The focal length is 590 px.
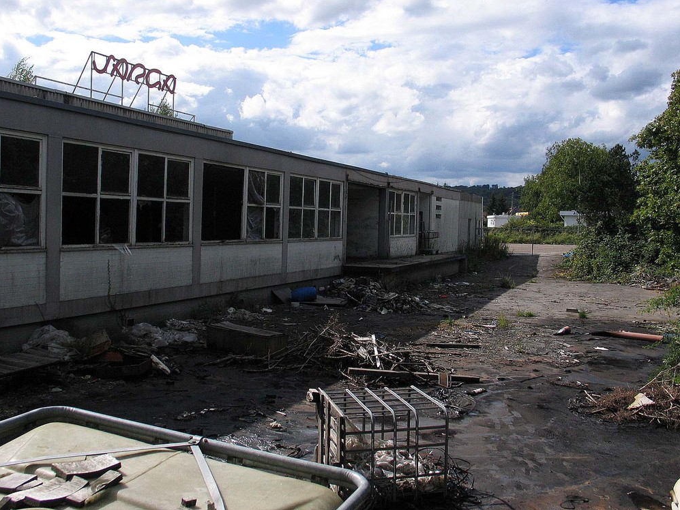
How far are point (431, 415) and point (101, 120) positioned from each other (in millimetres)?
7182

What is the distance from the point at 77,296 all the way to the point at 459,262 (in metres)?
18.7

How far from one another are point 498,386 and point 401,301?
6800 mm

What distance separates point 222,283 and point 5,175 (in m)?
5.19

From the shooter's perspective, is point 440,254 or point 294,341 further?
point 440,254

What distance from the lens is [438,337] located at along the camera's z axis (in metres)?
11.3

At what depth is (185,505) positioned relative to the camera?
221cm

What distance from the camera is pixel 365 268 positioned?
17.6 metres

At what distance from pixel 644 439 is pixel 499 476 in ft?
6.78

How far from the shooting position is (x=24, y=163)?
8.71m

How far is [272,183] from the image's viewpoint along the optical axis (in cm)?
1455

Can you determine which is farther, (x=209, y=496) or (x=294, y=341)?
(x=294, y=341)

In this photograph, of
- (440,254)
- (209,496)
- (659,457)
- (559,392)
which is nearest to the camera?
(209,496)

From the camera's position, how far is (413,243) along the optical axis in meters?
23.6

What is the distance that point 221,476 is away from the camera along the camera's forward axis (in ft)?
8.07

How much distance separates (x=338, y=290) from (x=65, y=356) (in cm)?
883

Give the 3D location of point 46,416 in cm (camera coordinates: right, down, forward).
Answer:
(-152, 84, 304)

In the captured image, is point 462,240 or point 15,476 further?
point 462,240

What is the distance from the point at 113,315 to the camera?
10.2 metres

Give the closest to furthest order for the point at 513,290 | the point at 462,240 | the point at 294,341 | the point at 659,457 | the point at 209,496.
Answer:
the point at 209,496 < the point at 659,457 < the point at 294,341 < the point at 513,290 < the point at 462,240

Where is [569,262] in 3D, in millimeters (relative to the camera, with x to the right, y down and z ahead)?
(10674, 332, 27334)

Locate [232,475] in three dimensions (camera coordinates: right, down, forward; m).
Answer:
(-0.45, 0.93, 2.48)

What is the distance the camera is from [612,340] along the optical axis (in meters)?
11.4
